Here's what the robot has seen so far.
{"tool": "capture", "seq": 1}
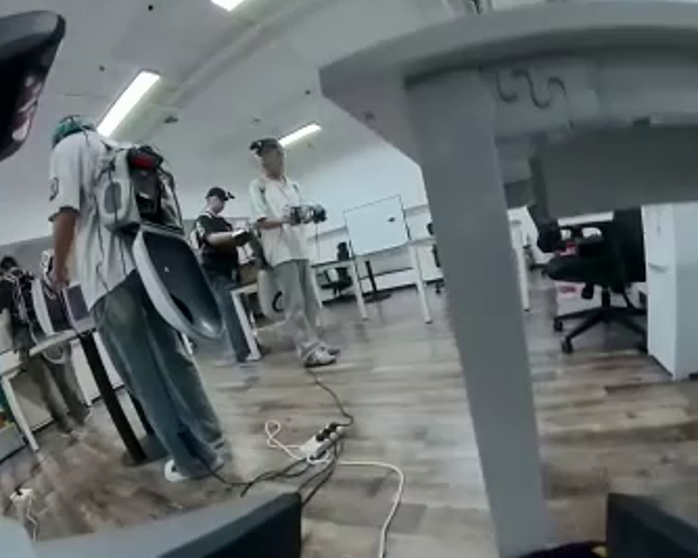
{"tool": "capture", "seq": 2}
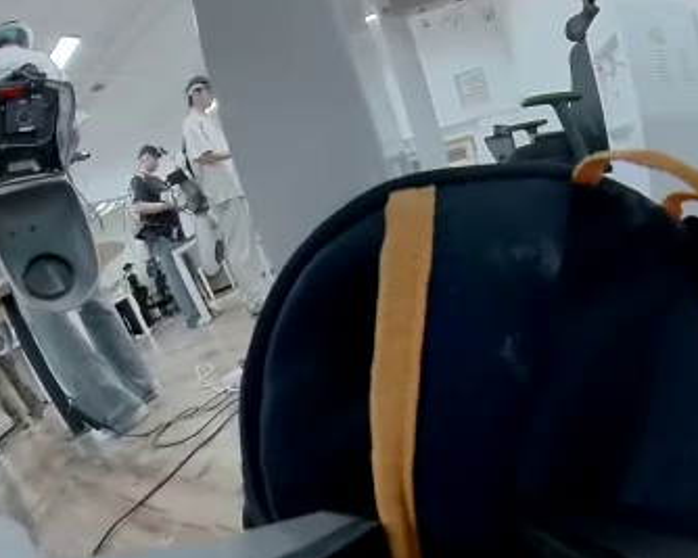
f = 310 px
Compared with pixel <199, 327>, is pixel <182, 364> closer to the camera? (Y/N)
Y
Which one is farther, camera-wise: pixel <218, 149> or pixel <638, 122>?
pixel <218, 149>
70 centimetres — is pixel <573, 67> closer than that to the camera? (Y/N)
N
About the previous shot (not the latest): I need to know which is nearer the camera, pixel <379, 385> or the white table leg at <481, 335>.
white table leg at <481, 335>
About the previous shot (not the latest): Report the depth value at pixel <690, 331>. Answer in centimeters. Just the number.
66.1
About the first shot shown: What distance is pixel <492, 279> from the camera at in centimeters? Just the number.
18.9
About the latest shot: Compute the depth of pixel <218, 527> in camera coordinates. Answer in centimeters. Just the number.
40.1
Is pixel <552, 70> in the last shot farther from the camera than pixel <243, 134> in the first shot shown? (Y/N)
N
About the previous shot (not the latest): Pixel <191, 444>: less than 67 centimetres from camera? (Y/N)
N
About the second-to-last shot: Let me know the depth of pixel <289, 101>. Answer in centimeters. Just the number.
492.9
